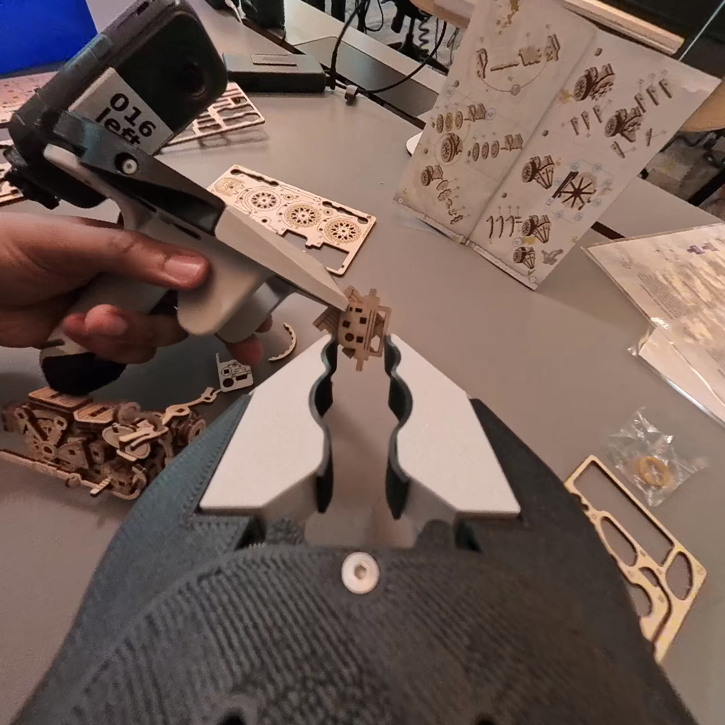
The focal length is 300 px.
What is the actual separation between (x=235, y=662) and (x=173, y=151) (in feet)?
1.433

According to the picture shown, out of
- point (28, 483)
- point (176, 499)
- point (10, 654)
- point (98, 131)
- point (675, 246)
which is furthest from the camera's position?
point (675, 246)

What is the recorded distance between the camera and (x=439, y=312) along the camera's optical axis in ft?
0.892

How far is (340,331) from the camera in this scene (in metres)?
0.150

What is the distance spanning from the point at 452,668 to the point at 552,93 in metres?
0.349

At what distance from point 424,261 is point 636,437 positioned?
224 millimetres

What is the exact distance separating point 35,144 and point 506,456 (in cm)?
24.3

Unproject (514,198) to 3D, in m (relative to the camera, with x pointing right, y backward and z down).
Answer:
(0.141, -0.281, -0.152)

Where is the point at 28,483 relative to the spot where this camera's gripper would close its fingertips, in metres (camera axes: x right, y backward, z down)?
(-0.190, -0.021, 0.083)

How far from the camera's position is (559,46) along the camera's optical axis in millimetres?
225

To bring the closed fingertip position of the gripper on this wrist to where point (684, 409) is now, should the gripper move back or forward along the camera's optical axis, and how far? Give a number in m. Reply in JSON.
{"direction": "forward", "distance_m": 0.102}

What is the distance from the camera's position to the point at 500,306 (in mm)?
285

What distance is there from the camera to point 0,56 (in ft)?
1.125

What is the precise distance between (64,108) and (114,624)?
0.722 feet

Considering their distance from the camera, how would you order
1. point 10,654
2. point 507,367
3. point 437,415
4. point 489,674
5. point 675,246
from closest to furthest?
point 489,674 → point 437,415 → point 10,654 → point 507,367 → point 675,246

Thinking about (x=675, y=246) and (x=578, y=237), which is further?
(x=675, y=246)

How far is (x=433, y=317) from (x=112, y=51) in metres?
0.245

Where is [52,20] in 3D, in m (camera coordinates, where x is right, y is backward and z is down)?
(-0.361, -0.354, -0.398)

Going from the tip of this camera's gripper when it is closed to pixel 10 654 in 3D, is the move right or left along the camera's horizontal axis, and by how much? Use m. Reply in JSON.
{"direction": "left", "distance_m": 0.164}

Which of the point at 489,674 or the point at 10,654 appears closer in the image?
the point at 489,674

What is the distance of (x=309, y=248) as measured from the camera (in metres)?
0.288

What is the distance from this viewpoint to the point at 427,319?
0.267 m

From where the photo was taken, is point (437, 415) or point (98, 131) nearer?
point (437, 415)

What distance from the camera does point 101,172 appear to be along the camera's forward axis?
0.120 m

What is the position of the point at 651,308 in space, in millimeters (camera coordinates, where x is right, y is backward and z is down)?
(291, -307, -55)

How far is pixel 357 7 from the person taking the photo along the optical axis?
44.6 cm

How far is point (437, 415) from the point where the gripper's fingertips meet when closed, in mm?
76
